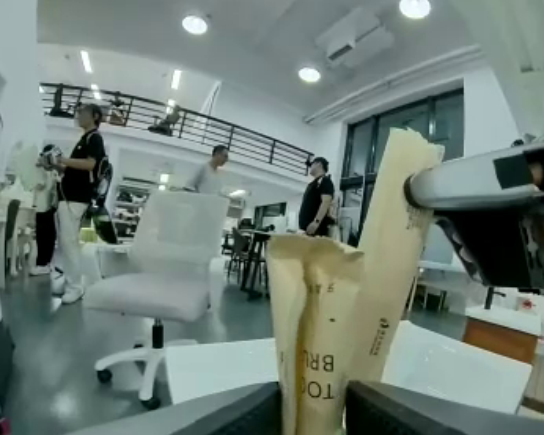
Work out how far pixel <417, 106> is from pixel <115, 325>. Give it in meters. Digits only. 6.62
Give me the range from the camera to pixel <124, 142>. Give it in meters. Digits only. 5.08
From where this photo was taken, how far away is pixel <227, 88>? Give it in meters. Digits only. 6.51
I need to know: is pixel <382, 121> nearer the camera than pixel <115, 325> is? No
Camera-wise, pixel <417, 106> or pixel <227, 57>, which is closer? pixel <417, 106>
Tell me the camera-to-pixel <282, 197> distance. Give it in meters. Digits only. 7.19
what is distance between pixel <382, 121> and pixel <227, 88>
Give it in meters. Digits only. 4.25
